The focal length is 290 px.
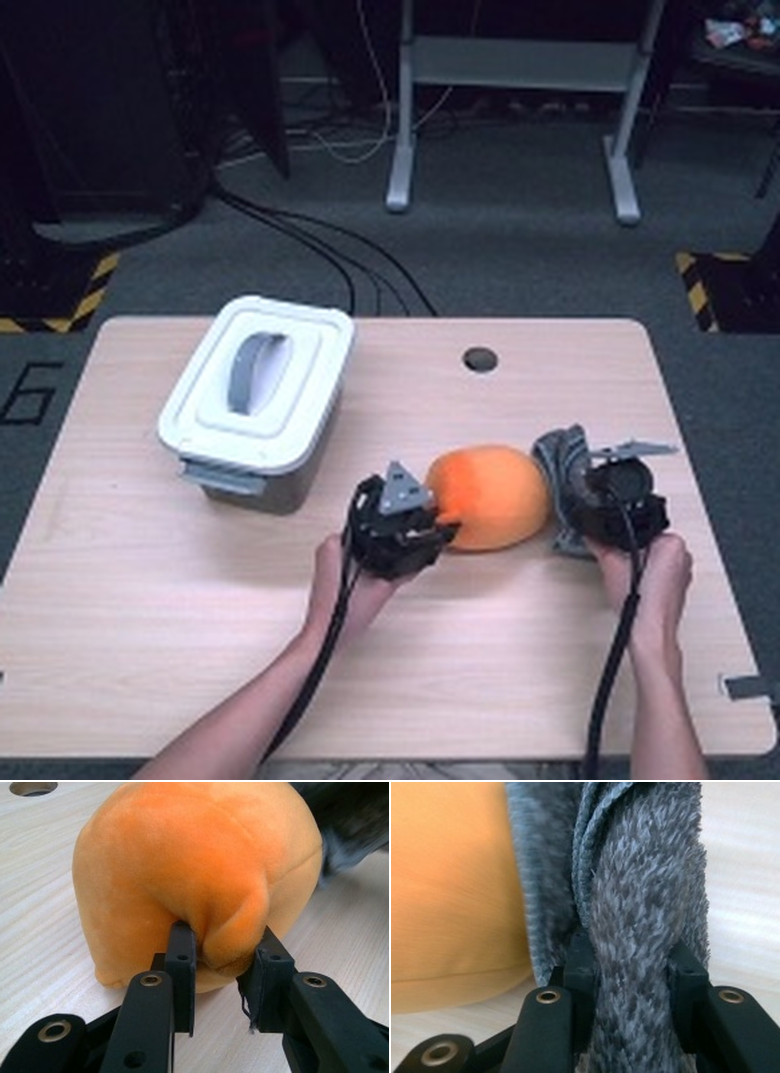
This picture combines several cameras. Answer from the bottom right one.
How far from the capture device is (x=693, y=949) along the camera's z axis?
9.9 centimetres

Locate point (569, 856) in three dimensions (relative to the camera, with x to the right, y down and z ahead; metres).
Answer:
(-0.005, -0.023, 0.093)

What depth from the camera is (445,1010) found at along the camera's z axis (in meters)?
0.159

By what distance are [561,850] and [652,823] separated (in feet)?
0.094

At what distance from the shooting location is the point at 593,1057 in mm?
71

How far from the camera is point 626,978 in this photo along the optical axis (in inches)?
2.85

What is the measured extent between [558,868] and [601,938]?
28mm

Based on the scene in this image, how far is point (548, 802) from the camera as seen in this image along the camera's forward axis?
0.292 feet

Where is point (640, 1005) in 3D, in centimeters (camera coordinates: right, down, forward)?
(1.3, 1.9, 7.0)

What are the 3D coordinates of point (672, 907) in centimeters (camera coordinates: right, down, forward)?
(2.4, -0.5, 7.8)

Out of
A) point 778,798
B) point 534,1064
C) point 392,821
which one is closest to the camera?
point 534,1064

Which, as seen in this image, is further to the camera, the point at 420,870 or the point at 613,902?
the point at 420,870

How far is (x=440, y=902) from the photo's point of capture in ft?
0.339

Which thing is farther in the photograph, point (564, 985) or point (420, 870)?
point (420, 870)

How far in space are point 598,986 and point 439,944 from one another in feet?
0.215

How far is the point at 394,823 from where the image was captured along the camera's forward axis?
96 millimetres

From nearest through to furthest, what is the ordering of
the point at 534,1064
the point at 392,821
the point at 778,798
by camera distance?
the point at 534,1064
the point at 392,821
the point at 778,798

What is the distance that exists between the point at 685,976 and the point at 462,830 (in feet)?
0.290

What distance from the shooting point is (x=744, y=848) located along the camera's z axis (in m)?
0.192

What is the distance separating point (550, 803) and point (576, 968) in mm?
51

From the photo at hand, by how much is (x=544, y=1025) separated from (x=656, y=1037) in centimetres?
2.7

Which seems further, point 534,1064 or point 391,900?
point 391,900

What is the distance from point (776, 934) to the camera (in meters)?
0.166
